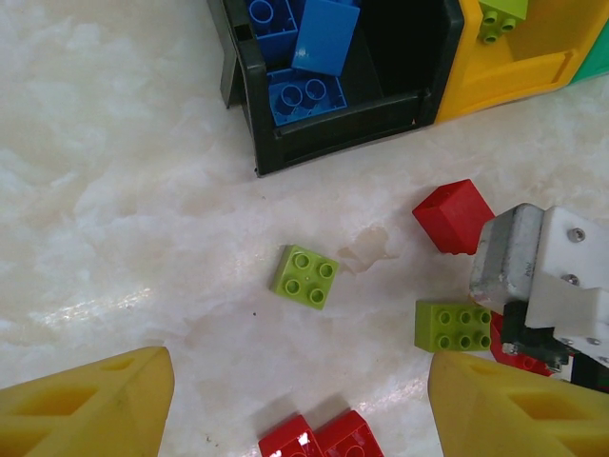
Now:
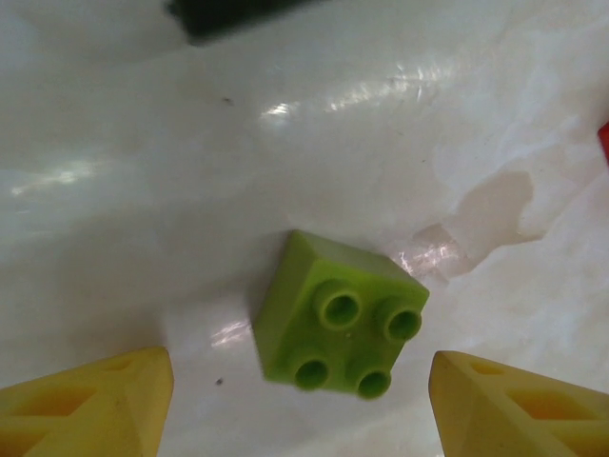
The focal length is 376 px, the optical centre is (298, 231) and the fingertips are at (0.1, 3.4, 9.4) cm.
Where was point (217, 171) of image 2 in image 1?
[258, 221]
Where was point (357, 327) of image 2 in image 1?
[310, 271]
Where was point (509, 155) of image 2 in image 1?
[373, 219]
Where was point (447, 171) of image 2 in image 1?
[347, 225]
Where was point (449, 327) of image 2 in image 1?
[360, 297]
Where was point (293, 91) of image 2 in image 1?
[286, 194]
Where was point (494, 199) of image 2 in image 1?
[370, 238]
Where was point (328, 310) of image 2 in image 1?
[298, 260]
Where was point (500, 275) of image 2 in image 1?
[381, 274]
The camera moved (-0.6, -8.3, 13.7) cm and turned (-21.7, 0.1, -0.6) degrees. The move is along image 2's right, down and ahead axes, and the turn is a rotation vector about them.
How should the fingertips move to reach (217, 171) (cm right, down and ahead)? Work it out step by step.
Same point in image 1: (258, 221)
Lens distortion: small
With the camera's turn undone = (258, 221) rotated by (21.7, -0.1, 0.6) degrees = (255, 69)
Parallax in y = 69 - 171 = -102 px
Pixels from centre = 69 - 231 = -162 px
Depth = (focal length * move down - pixels from centre * move ahead) / parallax = (376 * (-8.3) - (-162) * 13.7) / (-102) = (-3120.8 - (-2219.4)) / (-102) = -901.4 / (-102) = 8.8 cm
Right of the camera = (x - centre x) * depth / focal length = (217 - 298) * 8.8 / 376 = -1.9 cm
Down from the camera = (y - centre y) * depth / focal length = (171 - 231) * 8.8 / 376 = -1.4 cm
Offset = (right, down, depth) - fingertips = (-1.9, -1.4, 8.8) - (0.1, 3.4, 9.4) = (-2.0, -4.8, -0.6) cm
Would closing now pinch that exact spot? no
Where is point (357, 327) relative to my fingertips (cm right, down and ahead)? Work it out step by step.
Same point in image 1: (310, 271)
Lens distortion: small
With the camera's turn undone = (310, 271) rotated by (21.7, -0.1, 0.6) degrees = (310, 126)
Parallax in y = 126 - 327 = -201 px
Pixels from centre = 126 - 231 = -105 px
Depth = (focal length * move down - pixels from centre * move ahead) / parallax = (376 * (-8.3) - (-105) * 13.7) / (-201) = (-3120.8 - (-1438.5)) / (-201) = -1682.3 / (-201) = 8.4 cm
Right of the camera = (x - centre x) * depth / focal length = (357 - 298) * 8.4 / 376 = 1.3 cm
Down from the camera = (y - centre y) * depth / focal length = (327 - 231) * 8.4 / 376 = 2.1 cm
Offset = (right, down, depth) - fingertips = (1.3, 2.1, 8.4) - (0.1, 3.4, 9.4) = (1.2, -1.3, -1.0) cm
Would closing now pinch that exact spot? maybe
